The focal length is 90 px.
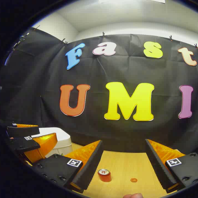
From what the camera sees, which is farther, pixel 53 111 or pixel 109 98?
pixel 53 111

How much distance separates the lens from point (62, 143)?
34.0cm

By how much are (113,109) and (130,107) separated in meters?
0.131

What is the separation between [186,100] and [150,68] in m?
0.435

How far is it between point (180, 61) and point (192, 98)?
1.423ft

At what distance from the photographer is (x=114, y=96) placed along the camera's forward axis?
2.158ft

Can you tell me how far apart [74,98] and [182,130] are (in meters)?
0.995

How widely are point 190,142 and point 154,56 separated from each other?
1.020 metres

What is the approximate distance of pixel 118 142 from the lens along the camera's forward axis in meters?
0.626

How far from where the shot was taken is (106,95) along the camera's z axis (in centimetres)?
68.4

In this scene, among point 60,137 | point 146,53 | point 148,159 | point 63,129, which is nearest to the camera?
point 60,137

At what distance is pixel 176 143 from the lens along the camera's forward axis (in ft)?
1.455

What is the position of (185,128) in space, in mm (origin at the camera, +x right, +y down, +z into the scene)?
(693, 285, 414)

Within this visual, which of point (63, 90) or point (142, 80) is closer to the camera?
point (142, 80)

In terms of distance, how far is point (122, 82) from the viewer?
655 millimetres

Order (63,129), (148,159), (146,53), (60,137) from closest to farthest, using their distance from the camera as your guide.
(60,137)
(148,159)
(146,53)
(63,129)

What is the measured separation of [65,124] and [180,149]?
3.765 ft

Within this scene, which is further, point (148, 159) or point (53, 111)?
point (53, 111)

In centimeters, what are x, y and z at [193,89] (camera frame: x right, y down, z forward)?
(76.6, -10.1, 40.4)

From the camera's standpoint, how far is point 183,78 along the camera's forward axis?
1.522 ft

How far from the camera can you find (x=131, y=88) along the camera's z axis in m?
0.622

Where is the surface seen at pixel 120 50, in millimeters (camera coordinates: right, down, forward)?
(167, -520, 704)

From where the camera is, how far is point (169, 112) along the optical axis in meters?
0.490
